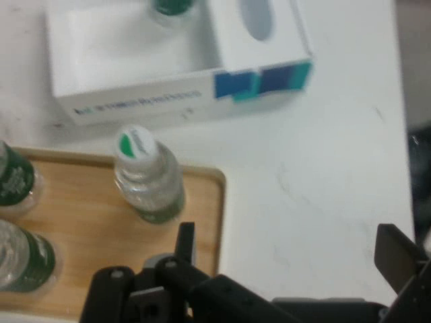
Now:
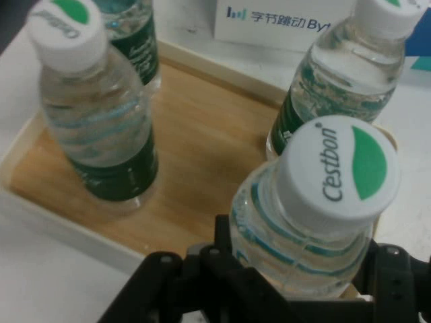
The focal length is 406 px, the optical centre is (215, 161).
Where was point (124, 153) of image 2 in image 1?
[15, 275]
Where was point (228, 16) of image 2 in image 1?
[78, 113]
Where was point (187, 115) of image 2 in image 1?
[72, 198]
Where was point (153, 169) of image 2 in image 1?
[49, 263]
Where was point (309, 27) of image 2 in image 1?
[142, 103]
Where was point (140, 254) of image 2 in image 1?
[64, 318]
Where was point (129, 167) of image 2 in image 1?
[24, 278]
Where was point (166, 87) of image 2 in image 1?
[50, 180]
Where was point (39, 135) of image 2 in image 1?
out of view
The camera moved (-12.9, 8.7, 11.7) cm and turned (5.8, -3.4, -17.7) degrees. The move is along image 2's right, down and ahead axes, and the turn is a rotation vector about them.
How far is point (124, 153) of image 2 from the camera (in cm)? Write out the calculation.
In image 1: (15, 275)
Lens distortion: small
With the camera's turn undone = (15, 275) rotated by (-5.8, 3.4, 17.7) degrees = (8, 253)
Parallax in x = 8 - 124 = -116 px
Pixels from centre = 8 - 215 = -207 px
Depth = (focal length * move right - pixels from centre * move ahead) / parallax = (406 * (-12.9) - (-207) * 11.7) / (-116) = (-5237.4 - (-2421.9)) / (-116) = -2815.5 / (-116) = 24.3 cm
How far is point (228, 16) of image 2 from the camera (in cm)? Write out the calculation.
In image 1: (78, 113)
Lens distortion: small
With the camera's turn undone = (78, 113) rotated by (-5.8, 3.4, 17.7) degrees = (120, 120)
Parallax in x = 120 - 228 = -108 px
Pixels from centre = 120 - 215 = -95 px
Depth = (focal length * move right - pixels from centre * move ahead) / parallax = (406 * (-12.9) - (-95) * 11.7) / (-108) = (-5237.4 - (-1111.5)) / (-108) = -4125.9 / (-108) = 38.2 cm
